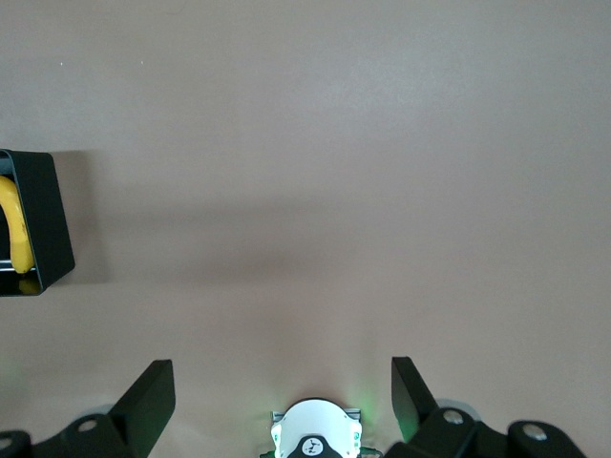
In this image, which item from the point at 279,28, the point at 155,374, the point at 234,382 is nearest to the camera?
the point at 155,374

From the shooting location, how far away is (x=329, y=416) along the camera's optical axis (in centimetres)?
73.2

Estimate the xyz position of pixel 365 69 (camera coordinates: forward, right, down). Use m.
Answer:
(0.598, 0.093, -0.262)

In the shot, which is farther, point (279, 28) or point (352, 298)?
point (352, 298)

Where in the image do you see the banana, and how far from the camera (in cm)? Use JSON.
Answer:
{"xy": [11, 229], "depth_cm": 61.6}

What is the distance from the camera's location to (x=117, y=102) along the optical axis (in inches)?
24.75

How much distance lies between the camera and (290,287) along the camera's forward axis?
0.702 meters

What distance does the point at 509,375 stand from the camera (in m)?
0.728

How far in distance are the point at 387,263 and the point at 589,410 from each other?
523 mm

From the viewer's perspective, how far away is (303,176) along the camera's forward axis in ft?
2.124

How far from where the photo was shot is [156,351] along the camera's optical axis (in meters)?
0.752

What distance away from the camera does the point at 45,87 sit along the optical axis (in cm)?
62.8

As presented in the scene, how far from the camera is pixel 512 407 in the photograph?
0.746 metres

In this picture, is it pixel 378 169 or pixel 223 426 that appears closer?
pixel 378 169

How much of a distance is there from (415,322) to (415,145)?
13.14 inches

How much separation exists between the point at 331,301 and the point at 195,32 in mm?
523

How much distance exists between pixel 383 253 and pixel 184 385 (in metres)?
0.495

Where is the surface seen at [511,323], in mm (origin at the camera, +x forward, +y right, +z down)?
(700, 388, 179)
